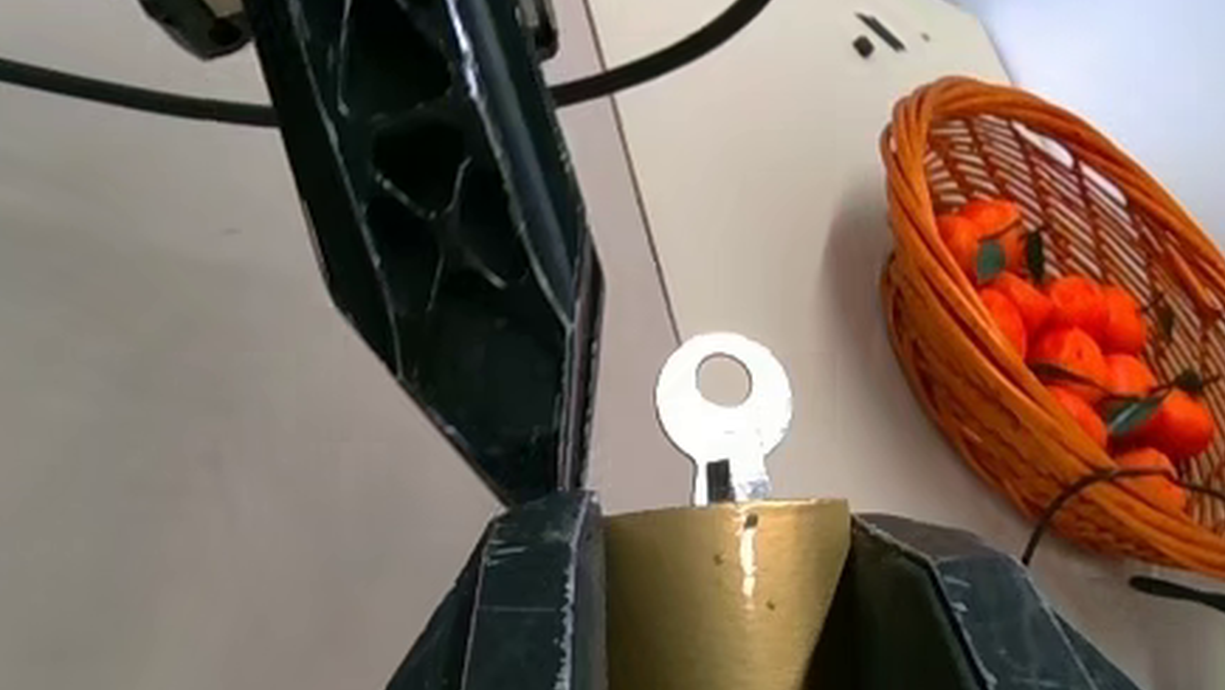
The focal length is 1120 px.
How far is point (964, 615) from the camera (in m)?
0.076
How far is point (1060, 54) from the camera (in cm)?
74.5
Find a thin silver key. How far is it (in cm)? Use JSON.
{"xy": [725, 418], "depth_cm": 10.7}
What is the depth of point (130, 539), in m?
0.264
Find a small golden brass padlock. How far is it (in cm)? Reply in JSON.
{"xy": [725, 637], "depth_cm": 9.1}
